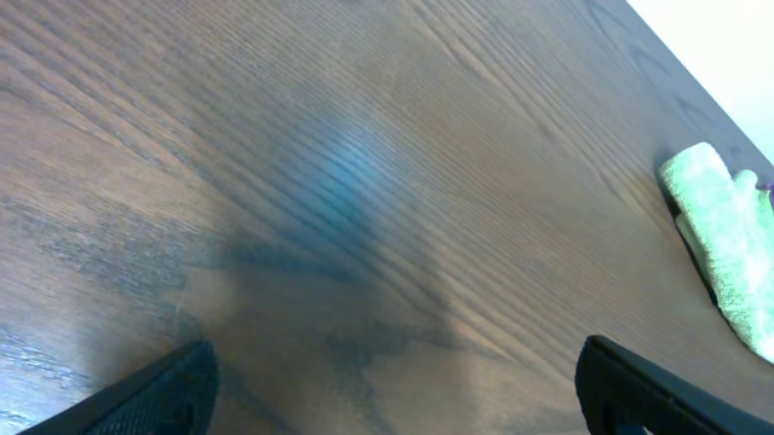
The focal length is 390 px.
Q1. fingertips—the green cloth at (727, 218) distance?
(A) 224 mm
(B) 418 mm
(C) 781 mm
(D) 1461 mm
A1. (B) 418 mm

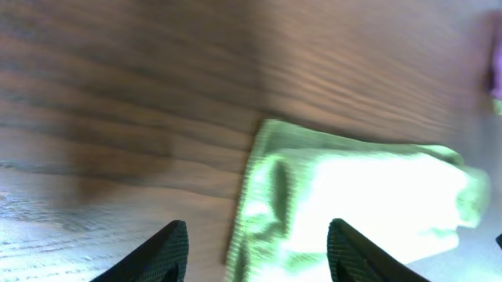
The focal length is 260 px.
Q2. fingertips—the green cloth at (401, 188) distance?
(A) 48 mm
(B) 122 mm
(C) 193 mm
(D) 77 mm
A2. (C) 193 mm

